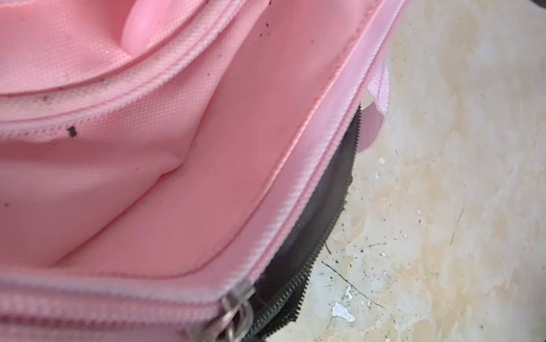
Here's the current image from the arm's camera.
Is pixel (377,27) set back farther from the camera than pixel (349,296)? no
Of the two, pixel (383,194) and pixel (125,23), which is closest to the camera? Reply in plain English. Comparing pixel (383,194) with pixel (125,23), the nearer to the camera is pixel (125,23).
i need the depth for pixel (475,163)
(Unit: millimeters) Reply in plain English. The camera sees pixel (475,163) at a depth of 361 mm.
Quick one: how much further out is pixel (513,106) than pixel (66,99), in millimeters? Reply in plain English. The depth gap between pixel (66,99) and the farther pixel (513,106) is 314 mm.
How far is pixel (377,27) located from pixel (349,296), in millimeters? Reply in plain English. A straight line from pixel (377,27) to pixel (349,296) would be 177 mm long.
